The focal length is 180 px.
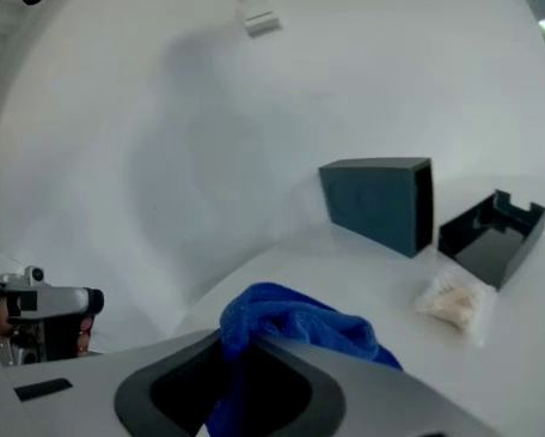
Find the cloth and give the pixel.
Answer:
[299,320]

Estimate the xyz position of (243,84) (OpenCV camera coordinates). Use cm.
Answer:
(-5.9, -33.9, 40.7)

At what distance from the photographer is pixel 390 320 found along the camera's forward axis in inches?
7.62

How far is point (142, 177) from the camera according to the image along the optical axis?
0.48 m

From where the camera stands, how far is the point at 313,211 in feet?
1.68

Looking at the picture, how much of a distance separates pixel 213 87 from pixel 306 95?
232 millimetres

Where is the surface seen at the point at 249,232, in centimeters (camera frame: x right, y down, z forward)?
(-6.9, 4.2, 53.6)

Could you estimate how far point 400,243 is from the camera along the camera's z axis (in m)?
0.28

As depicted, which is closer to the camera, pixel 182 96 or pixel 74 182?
pixel 182 96

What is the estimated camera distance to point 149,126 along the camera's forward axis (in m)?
0.43

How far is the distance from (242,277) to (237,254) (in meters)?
0.18

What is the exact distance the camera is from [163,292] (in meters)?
0.63

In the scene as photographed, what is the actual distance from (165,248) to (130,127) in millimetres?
420

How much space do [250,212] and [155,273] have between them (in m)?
0.47

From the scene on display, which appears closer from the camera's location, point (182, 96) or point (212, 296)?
point (212, 296)

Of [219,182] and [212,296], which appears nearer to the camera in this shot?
[212,296]

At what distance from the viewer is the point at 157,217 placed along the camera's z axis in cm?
52.0

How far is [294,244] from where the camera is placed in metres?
0.45
